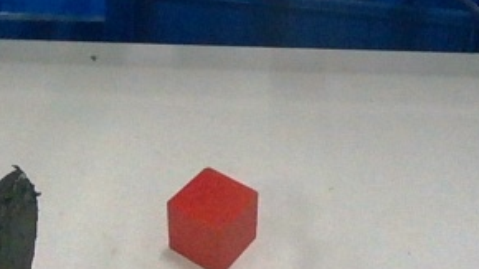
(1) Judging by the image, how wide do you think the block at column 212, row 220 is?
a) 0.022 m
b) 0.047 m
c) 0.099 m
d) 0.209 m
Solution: b) 0.047 m
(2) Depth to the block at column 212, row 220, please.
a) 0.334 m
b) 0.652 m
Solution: a) 0.334 m
